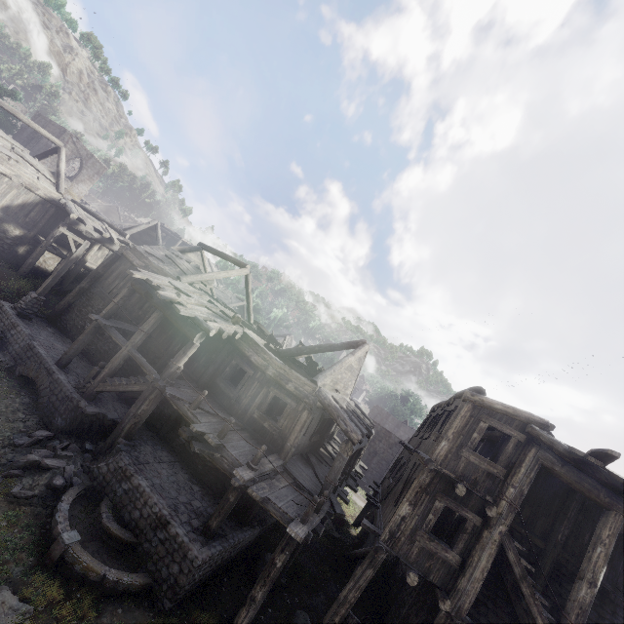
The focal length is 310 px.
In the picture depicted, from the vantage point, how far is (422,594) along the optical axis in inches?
408

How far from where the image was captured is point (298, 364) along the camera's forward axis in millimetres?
17484

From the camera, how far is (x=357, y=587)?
909 cm

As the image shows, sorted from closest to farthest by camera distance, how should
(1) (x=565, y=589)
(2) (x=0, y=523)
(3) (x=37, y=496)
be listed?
(2) (x=0, y=523) → (3) (x=37, y=496) → (1) (x=565, y=589)

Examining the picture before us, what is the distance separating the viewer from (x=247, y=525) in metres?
11.5

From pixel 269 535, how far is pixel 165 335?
9.91 m

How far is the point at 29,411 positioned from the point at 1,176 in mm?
15612

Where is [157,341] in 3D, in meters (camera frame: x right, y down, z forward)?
(-7.48, 1.44, 15.11)

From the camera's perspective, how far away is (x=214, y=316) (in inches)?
534

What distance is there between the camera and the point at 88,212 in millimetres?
24422

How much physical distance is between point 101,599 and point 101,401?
7.23 metres

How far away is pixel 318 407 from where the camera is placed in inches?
528

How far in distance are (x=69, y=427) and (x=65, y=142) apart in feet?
124

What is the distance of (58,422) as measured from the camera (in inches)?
457

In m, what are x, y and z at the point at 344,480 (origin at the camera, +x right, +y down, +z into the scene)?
(1.49, 7.67, 14.23)

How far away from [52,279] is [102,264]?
2.48 metres

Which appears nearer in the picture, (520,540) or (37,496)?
(37,496)

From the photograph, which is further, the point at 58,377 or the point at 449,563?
the point at 58,377

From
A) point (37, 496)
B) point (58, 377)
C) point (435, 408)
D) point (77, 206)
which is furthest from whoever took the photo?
point (77, 206)

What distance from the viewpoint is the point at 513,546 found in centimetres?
877

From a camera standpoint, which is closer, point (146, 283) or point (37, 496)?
point (37, 496)

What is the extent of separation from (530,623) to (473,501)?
4.16 meters

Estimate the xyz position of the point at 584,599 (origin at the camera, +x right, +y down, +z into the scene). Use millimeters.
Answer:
(7022, 7398, 8039)
